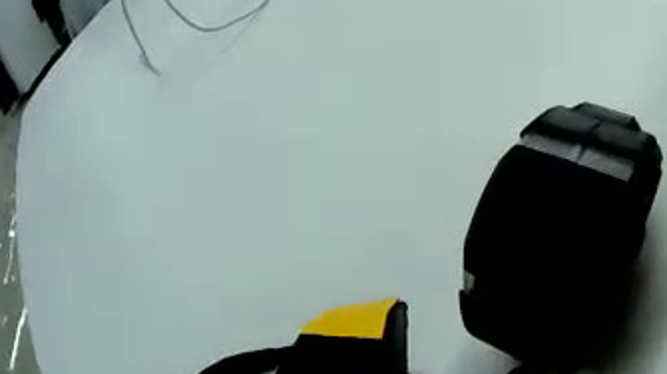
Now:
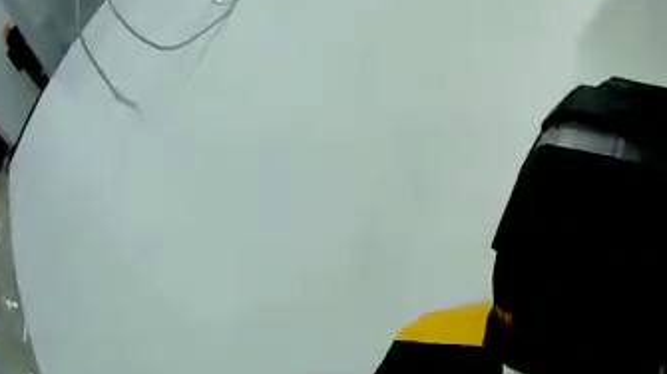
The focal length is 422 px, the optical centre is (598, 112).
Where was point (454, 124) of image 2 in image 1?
[464, 130]
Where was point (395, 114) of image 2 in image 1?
[412, 115]
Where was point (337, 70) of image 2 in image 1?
[364, 70]
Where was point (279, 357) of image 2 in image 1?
[272, 314]
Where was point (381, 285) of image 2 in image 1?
[378, 262]
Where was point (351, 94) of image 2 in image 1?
[374, 93]
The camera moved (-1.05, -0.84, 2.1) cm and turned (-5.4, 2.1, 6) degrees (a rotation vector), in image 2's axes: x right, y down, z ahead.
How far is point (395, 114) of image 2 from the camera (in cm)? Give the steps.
In image 1: (412, 115)
Lens distortion: too large to triangulate
Depth by eye ~ 20.3 cm
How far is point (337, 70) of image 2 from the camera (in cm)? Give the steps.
In image 1: (364, 70)
Lens distortion: too large to triangulate
Depth by eye ~ 22.2 cm
